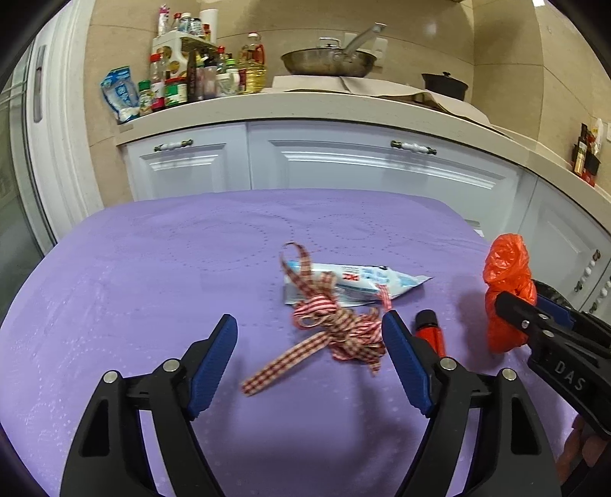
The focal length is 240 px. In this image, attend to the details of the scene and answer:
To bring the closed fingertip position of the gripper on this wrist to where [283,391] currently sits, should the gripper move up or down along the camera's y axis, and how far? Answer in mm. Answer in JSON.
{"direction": "down", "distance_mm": 53}

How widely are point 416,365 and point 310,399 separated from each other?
0.086 metres

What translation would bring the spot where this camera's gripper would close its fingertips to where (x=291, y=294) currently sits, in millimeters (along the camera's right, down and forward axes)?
(-14, -4, 61)

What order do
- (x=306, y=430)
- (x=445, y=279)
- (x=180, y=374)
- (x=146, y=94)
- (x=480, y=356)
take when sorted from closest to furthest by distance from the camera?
(x=180, y=374), (x=306, y=430), (x=480, y=356), (x=445, y=279), (x=146, y=94)

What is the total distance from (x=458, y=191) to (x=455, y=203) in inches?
1.55

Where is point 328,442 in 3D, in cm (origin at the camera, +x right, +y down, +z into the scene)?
(1.1, 11.0, 10.7)

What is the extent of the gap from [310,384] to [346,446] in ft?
0.161

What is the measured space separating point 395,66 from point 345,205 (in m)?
0.922

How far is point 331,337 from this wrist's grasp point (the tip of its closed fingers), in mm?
31

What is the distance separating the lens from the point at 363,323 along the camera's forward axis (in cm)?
14.8

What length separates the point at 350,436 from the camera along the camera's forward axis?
110mm

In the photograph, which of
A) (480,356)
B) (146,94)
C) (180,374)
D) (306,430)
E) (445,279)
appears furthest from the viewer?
(146,94)

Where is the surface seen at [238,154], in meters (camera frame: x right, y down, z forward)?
(-0.170, -0.247, 0.508)

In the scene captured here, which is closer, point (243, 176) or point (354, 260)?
point (354, 260)

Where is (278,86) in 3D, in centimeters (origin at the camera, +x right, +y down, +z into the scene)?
(-8.3, -47.1, 52.2)

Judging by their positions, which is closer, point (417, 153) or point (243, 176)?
point (417, 153)

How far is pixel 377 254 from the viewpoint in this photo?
251 mm

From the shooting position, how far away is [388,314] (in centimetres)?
10.8

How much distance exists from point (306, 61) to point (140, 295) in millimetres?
721

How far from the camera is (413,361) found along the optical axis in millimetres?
76

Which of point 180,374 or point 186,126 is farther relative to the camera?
point 186,126

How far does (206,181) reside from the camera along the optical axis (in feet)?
1.790

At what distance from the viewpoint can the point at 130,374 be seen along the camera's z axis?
0.123 m

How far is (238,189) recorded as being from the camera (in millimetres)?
568

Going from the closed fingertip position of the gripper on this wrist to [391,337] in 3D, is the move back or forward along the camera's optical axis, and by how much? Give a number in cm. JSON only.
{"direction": "back", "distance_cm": 2.9}

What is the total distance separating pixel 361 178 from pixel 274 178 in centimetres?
21.2

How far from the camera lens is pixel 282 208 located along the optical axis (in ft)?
1.084
